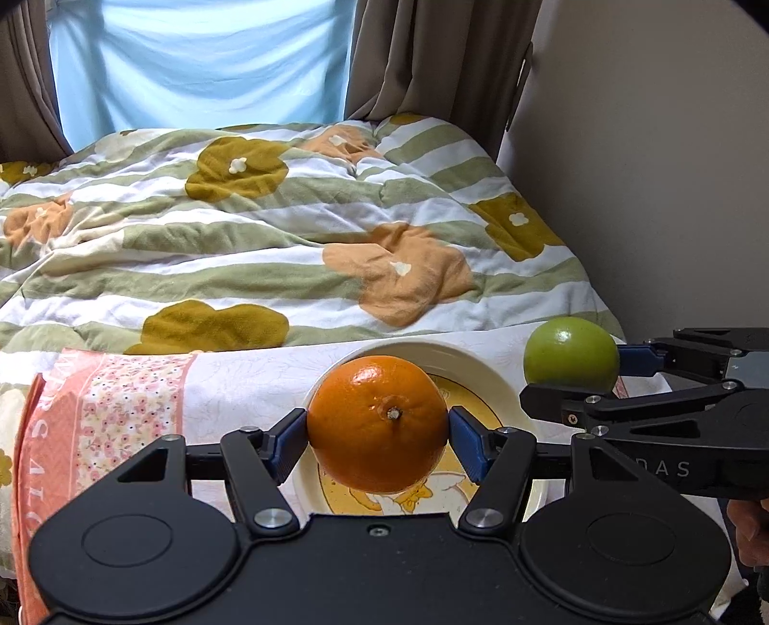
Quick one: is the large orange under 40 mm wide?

nope

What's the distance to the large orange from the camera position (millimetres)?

126 mm

